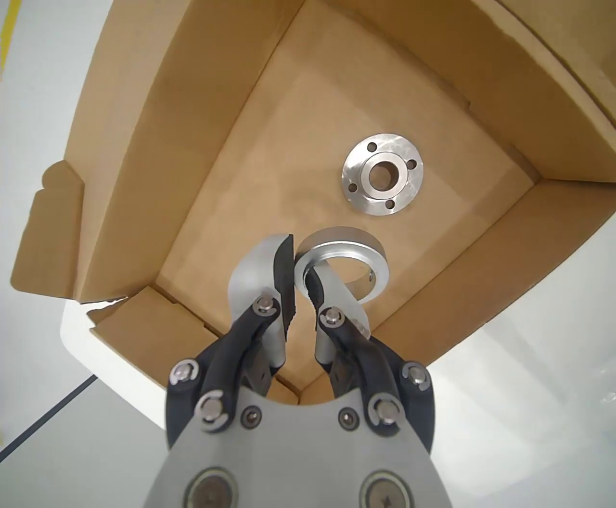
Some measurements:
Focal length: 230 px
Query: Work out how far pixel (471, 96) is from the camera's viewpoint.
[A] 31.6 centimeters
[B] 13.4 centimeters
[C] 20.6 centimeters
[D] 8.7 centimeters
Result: B
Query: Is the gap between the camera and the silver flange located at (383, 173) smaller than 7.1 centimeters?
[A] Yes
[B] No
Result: B
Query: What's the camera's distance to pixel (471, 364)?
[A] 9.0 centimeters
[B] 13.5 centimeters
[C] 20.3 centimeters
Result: C
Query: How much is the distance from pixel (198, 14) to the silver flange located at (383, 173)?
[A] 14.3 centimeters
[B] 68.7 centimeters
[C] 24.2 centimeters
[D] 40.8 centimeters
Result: A
